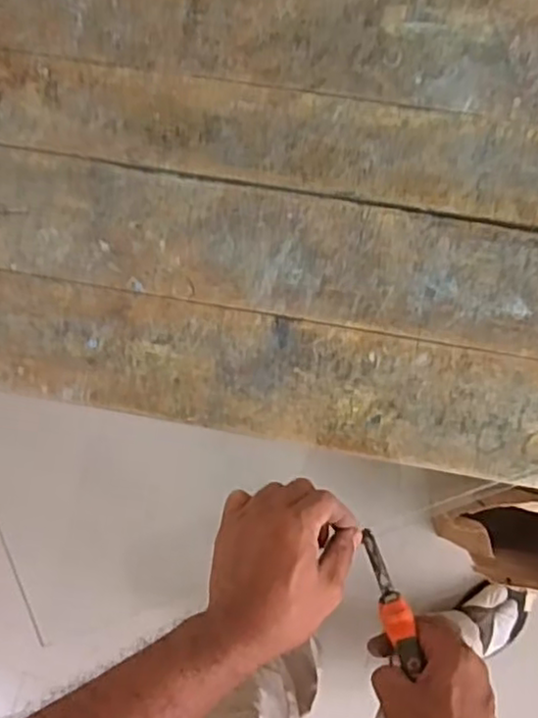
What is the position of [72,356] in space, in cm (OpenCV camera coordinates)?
(-15.9, 0.1, 57.0)

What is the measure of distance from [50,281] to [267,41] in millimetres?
256

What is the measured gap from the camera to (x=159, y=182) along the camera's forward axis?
0.575m

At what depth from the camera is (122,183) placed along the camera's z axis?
577mm

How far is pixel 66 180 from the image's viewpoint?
584mm

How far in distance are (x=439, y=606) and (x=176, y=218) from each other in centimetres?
93.4

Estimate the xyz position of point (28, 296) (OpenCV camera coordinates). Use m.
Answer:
(-0.195, -0.047, 0.578)

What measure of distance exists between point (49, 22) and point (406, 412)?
42.5cm

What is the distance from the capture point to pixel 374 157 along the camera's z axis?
0.558 metres

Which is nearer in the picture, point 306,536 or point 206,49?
point 306,536

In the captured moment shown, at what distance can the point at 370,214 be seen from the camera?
555 mm

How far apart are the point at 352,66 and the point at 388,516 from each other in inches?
33.60

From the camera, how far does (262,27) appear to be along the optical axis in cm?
57.6

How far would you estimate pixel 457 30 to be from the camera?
557 mm

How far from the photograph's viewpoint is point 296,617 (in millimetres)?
446

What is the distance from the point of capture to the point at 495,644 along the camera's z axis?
1.177 metres

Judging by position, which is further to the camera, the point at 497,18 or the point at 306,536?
the point at 497,18

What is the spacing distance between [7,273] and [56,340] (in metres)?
0.069

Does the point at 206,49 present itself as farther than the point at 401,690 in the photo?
Yes

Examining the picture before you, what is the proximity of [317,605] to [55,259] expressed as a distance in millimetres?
344

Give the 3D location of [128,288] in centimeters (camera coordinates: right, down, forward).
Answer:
(-11.2, -5.3, 56.9)
